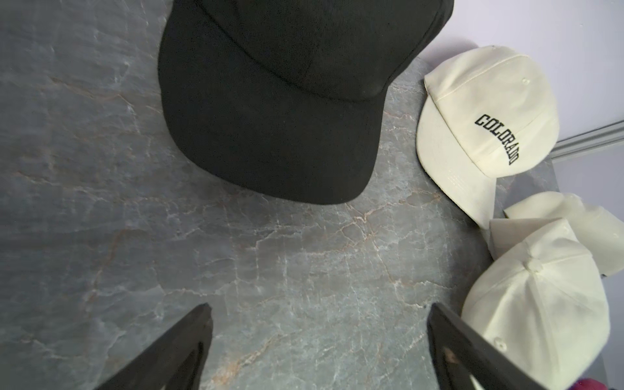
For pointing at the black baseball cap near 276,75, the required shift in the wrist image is up.
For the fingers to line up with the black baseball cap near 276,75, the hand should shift 30 millimeters left.
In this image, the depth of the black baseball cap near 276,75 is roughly 175 millimeters.
